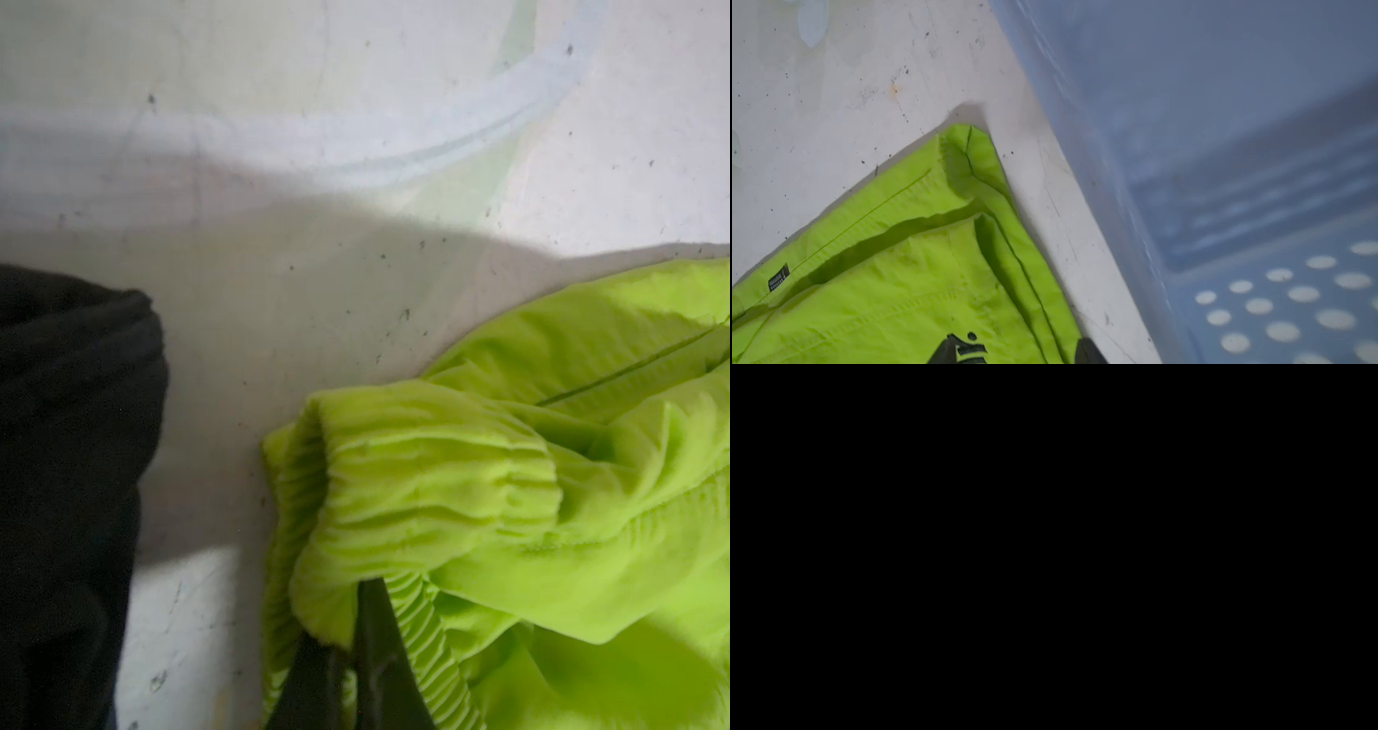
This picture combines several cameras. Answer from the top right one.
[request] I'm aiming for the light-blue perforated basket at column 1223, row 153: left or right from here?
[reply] With respect to the fingers, the light-blue perforated basket at column 1223, row 153 is located on the right.
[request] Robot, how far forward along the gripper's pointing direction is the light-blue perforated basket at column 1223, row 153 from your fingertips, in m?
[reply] Measured along the approach axis, the fingertips are short of the light-blue perforated basket at column 1223, row 153 by 0.067 m.
